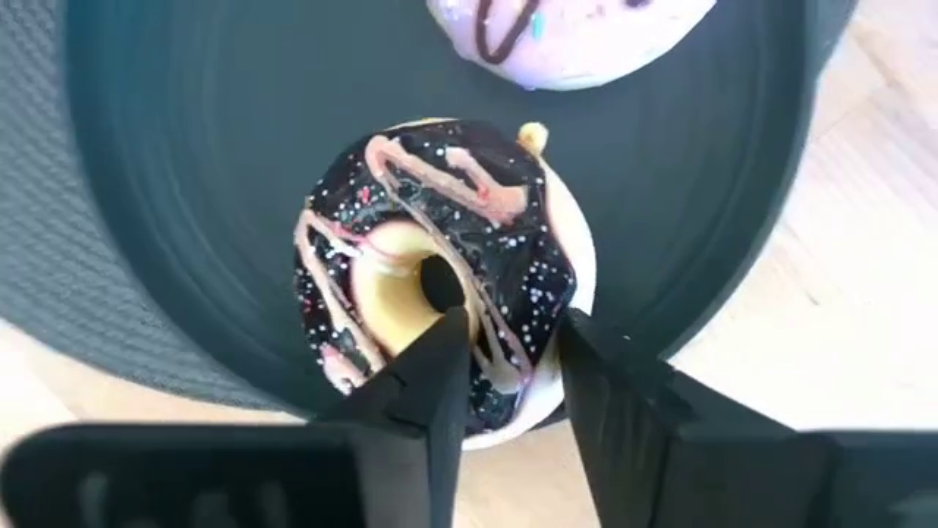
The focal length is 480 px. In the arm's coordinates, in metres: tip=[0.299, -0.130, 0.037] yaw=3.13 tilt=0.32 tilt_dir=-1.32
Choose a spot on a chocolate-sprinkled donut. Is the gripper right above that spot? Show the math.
Chocolate-sprinkled donut: pixel (438, 279)
Going straight down, the gripper lands at: (513, 346)
Offset right in the picture: about -0.019 m
Offset up in the picture: about 0.015 m
Picture right, in the arm's axes = (cos(yaw), sin(yaw)) = (cos(3.13), sin(3.13)) = (-1.000, 0.012)
Picture up, in the arm's axes = (-sin(yaw), cos(yaw)) = (-0.012, -1.000)
Move = offset right * picture right + offset up * picture up = -0.019 * (-1.000, 0.012) + 0.015 * (-0.012, -1.000) = (0.019, -0.015) m
Goal = tip + move = (0.299, -0.130) + (0.019, -0.015) = (0.318, -0.145) m
Length of the move = sqrt(0.019^2 + (-0.015)^2) = 0.024 m
Lined up (within 0.02 m)? 0.024 >= 0.02, so no
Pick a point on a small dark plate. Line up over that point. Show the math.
Small dark plate: pixel (175, 191)
Going straight down, the gripper lands at: (513, 346)
Offset right in the picture: about -0.104 m
Offset up in the picture: about 0.039 m
Picture right, in the arm's axes = (cos(yaw), sin(yaw)) = (cos(3.13), sin(3.13)) = (-1.000, 0.012)
Picture up, in the arm's axes = (-sin(yaw), cos(yaw)) = (-0.012, -1.000)
Move = offset right * picture right + offset up * picture up = -0.104 * (-1.000, 0.012) + 0.039 * (-0.012, -1.000) = (0.104, -0.040) m
Goal = tip + move = (0.299, -0.130) + (0.104, -0.040) = (0.403, -0.170) m
Length of the move = sqrt(0.104^2 + (-0.040)^2) = 0.111 m
Lined up to begin with (within 0.02 m)? 0.111 >= 0.02, so no
